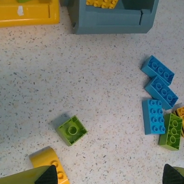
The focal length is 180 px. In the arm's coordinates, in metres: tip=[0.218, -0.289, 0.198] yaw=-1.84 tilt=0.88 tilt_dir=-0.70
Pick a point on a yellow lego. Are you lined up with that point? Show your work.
Yellow lego: pixel (53, 169)
Spot straight below the gripper: (51, 169)
Gap right in the image ≈ -0.029 m
Gap up in the image ≈ 0.002 m
Image right, in the arm's axes = (cos(yaw), sin(yaw)) = (cos(-1.84), sin(-1.84)) = (-0.266, -0.964)
Image up, in the arm's axes = (-sin(yaw), cos(yaw)) = (0.964, -0.266)
Move = gap right × image right + gap up × image up = -0.029 × (-0.266, -0.964) + 0.002 × (0.964, -0.266) = (0.010, 0.027) m
Target = tip + move = (0.218, -0.289) + (0.010, 0.027) = (0.228, -0.262) m
Distance to move = √(0.010² + 0.027²) = 0.029 m
Lined up (within 0.02 m)? 0.029 ≥ 0.02, so no
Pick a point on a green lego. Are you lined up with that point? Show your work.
Green lego: pixel (72, 130)
Spot straight below the gripper: (51, 169)
Gap right in the image ≈ 0.021 m
Gap up in the image ≈ 0.053 m
Image right, in the arm's axes = (cos(yaw), sin(yaw)) = (cos(-1.84), sin(-1.84)) = (-0.266, -0.964)
Image up, in the arm's axes = (-sin(yaw), cos(yaw)) = (0.964, -0.266)
Move = gap right × image right + gap up × image up = 0.021 × (-0.266, -0.964) + 0.053 × (0.964, -0.266) = (0.046, -0.034) m
Target = tip + move = (0.218, -0.289) + (0.046, -0.034) = (0.264, -0.323) m
Distance to move = √(0.046² + (-0.034)²) = 0.057 m
Lined up (within 0.02 m)? 0.057 ≥ 0.02, so no
